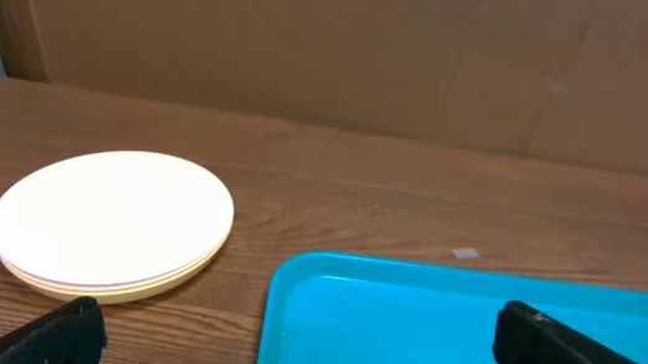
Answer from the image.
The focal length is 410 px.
[request] How should the jaws travel relative to themselves to get to the tray at (380, 323) in millimeters?
[reply] Right 61 millimeters, down 163 millimeters, forward 156 millimeters
[request] How far forward is the white plate at (116, 216), measured from the fingertips along where the gripper points in millimeters?
[reply] 244 millimeters
[request] does the gripper need to shift left to line up with the white plate at (116, 216)
[reply] Yes
